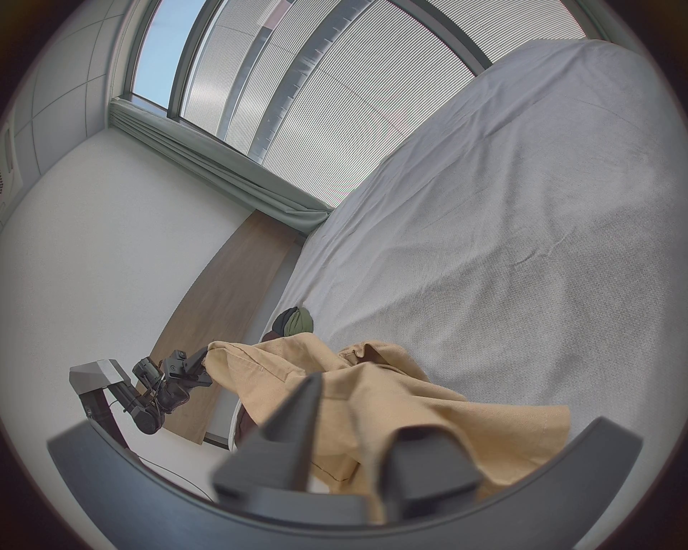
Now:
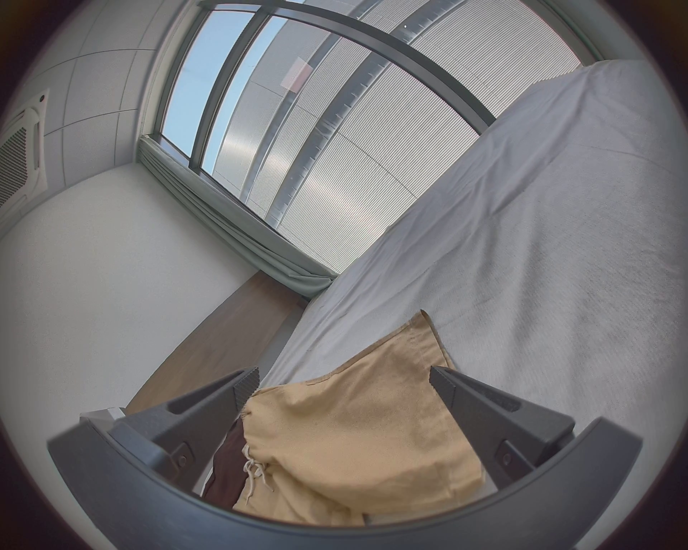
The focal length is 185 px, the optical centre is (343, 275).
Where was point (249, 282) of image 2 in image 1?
[246, 222]
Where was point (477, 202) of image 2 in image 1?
[472, 129]
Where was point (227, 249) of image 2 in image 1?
[218, 194]
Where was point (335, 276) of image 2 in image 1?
[332, 209]
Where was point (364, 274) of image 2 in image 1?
[366, 198]
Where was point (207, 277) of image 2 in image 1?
[203, 224]
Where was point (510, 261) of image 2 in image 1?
[498, 164]
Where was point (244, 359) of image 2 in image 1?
[252, 295]
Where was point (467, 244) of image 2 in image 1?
[465, 158]
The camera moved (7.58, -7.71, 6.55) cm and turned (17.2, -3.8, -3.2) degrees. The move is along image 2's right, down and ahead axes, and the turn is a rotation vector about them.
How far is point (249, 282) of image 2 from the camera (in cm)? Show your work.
In image 1: (246, 222)
Lens distortion: too large to triangulate
Depth ≈ 125.6 cm
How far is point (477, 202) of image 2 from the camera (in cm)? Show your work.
In image 1: (472, 129)
Lens distortion: too large to triangulate
Depth ≈ 31.9 cm
